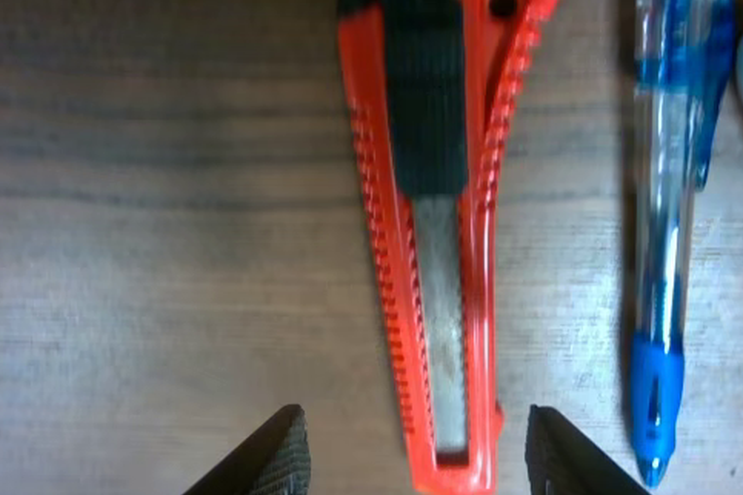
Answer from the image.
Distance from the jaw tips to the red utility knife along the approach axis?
1.6 centimetres
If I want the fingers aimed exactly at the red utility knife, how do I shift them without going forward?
right by 0.3 centimetres; up by 7.0 centimetres
